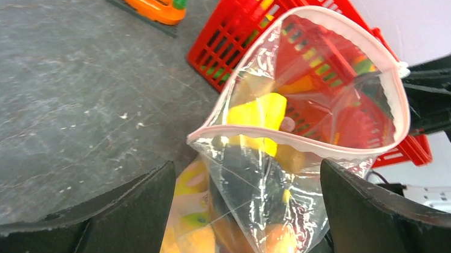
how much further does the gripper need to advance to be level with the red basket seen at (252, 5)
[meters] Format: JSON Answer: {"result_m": 0.292}
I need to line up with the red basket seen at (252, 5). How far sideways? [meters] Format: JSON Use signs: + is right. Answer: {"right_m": 0.007}
